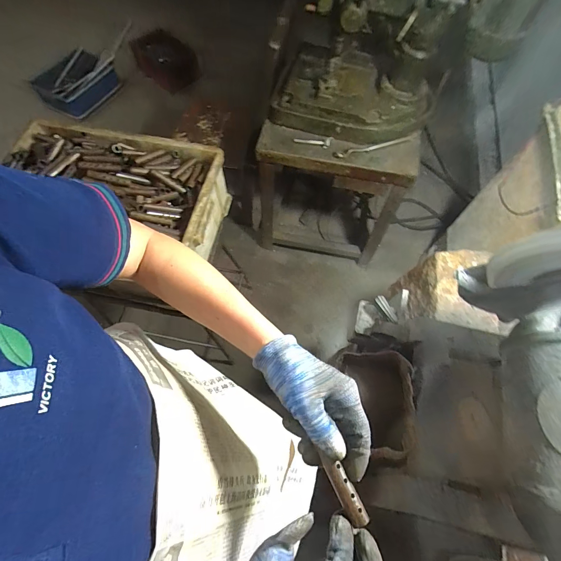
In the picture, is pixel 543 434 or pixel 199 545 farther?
pixel 543 434

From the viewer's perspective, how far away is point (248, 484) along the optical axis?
34.3 cm

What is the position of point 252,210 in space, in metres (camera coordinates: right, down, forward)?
(-0.140, -0.350, 1.556)

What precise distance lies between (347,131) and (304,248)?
2.080ft

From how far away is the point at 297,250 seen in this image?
1562mm

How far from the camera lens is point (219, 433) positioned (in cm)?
35.0

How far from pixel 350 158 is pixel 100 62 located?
189.7 cm

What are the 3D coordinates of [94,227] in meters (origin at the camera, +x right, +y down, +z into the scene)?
(-0.163, -0.046, 0.272)

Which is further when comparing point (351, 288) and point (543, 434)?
point (351, 288)

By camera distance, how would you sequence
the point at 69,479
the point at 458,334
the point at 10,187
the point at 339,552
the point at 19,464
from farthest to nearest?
the point at 458,334 > the point at 339,552 > the point at 10,187 > the point at 69,479 > the point at 19,464

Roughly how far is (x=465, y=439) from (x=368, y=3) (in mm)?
978

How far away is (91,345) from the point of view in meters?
0.222

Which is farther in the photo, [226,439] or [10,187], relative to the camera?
[226,439]

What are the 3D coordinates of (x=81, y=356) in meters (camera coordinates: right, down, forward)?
(-0.134, 0.051, 0.210)

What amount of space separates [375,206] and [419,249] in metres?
0.297

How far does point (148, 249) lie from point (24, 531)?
0.241 metres

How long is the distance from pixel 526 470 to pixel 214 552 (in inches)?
13.16

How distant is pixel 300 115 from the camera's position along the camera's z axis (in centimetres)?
99.6

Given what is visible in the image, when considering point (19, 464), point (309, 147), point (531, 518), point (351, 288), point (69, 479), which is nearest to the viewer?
point (19, 464)

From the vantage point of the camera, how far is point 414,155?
3.097ft

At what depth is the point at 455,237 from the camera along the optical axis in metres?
1.287

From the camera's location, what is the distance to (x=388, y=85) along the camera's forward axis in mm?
975

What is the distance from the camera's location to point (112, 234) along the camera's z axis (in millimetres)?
286
